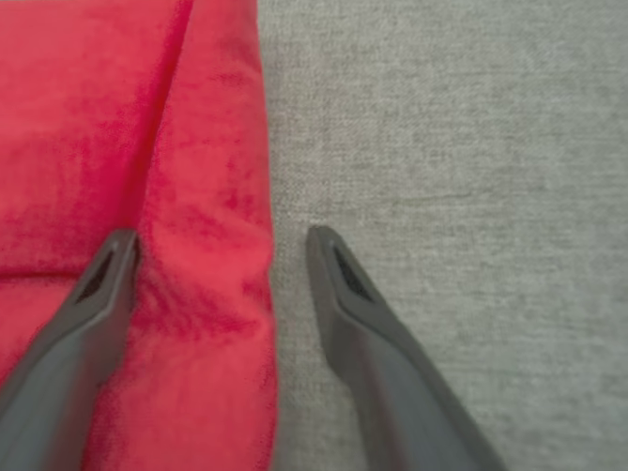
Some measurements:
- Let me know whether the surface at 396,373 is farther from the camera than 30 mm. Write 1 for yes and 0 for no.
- 1
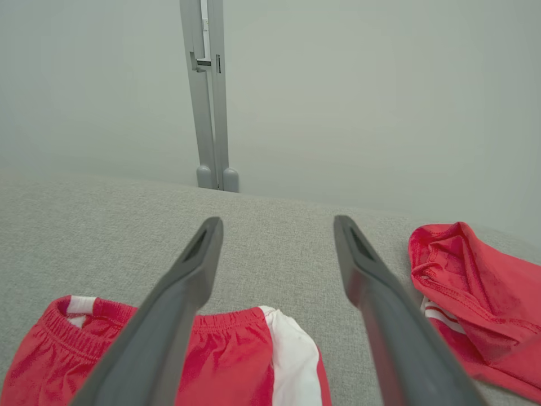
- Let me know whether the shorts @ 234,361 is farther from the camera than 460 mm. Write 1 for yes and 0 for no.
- 0
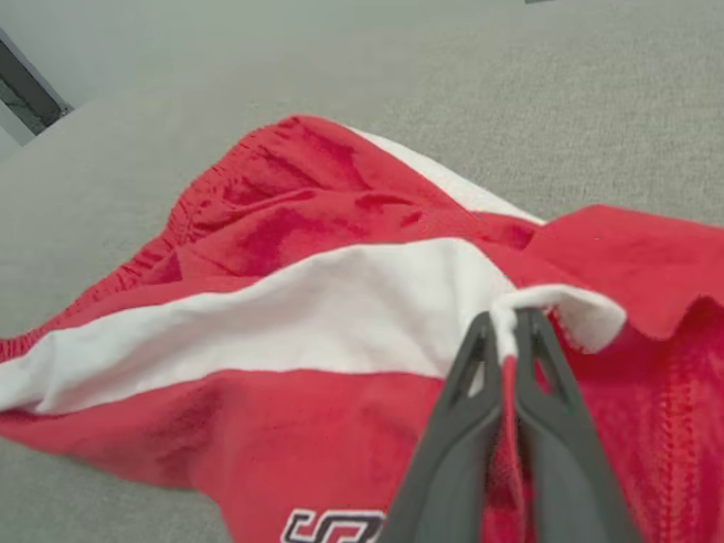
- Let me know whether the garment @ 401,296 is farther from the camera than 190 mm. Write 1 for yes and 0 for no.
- 0
